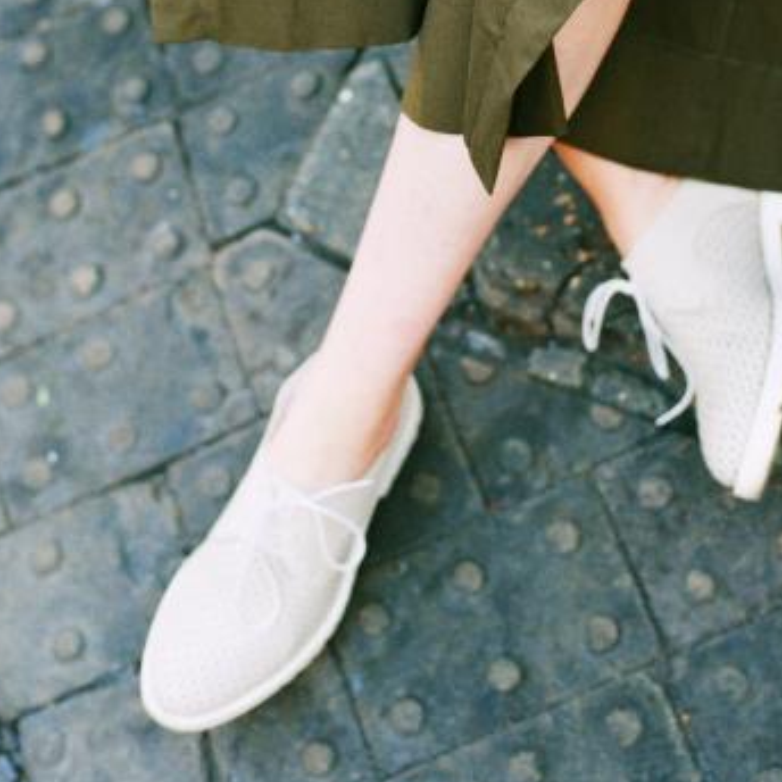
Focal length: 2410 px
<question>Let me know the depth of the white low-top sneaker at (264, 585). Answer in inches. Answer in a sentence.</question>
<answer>Along the camera's viewing axis, the white low-top sneaker at (264, 585) is 52.5 inches out.</answer>
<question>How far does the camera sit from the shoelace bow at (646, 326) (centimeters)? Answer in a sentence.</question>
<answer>Measured from the camera, the shoelace bow at (646, 326) is 137.7 centimeters away.</answer>
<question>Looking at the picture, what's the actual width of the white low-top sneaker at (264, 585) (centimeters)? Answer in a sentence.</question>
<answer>The true width of the white low-top sneaker at (264, 585) is 8.7 centimeters.</answer>
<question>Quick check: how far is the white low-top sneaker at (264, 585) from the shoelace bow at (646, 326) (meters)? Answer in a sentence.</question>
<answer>The straight-line distance between the white low-top sneaker at (264, 585) and the shoelace bow at (646, 326) is 0.260 meters.</answer>
